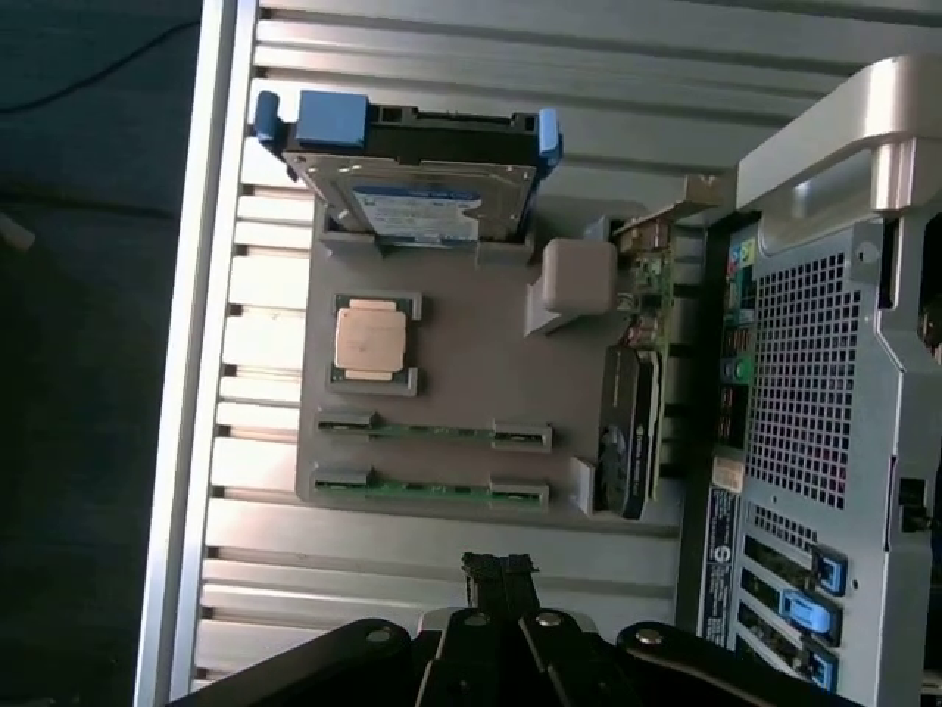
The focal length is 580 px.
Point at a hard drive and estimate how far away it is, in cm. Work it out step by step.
Pixel: (404, 176)
Endpoints: (286, 162), (539, 182)
Span in the image = sqrt((539 - 286)**2 + (182 - 162)**2) = 254 px
Physical span ~ 10.5 cm
Distance = focal length * physical span / span in the image = 580 * 10.5 / 254 = 24.0 cm
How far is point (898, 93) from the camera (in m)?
0.217
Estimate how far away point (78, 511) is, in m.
1.210
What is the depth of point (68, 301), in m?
1.232
